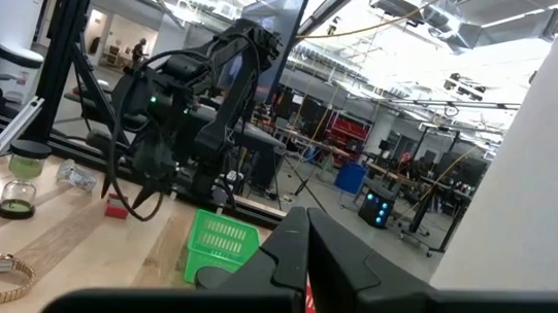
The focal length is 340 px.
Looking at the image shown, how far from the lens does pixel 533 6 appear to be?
3.162 meters

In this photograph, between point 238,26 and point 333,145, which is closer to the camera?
point 238,26

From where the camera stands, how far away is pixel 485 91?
434.0 centimetres

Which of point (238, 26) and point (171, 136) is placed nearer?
point (171, 136)

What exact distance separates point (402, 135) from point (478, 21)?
5.311 ft

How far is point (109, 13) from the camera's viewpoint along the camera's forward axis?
161.48 inches

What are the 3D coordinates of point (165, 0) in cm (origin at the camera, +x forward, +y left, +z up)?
(426.0, 144.2, 198.2)

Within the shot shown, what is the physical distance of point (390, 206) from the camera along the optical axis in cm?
450.7

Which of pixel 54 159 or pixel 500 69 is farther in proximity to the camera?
pixel 500 69

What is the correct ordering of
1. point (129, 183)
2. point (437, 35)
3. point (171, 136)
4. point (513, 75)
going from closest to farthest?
point (171, 136) < point (129, 183) < point (437, 35) < point (513, 75)

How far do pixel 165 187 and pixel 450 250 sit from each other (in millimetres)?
457

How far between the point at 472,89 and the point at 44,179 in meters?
4.861

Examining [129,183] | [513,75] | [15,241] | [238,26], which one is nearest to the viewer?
[15,241]

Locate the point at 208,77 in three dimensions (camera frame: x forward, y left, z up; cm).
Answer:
(56.2, 11.8, 13.2)

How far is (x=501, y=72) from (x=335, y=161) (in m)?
2.362

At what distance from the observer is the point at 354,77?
15.202 ft

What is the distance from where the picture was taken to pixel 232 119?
737mm

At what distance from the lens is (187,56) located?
0.563 meters

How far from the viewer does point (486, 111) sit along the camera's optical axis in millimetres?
4390

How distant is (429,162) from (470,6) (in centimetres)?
193.9

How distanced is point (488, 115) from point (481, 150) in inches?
20.08

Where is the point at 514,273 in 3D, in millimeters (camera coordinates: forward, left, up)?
(233, -165, -82)

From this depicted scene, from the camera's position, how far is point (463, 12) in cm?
364.9
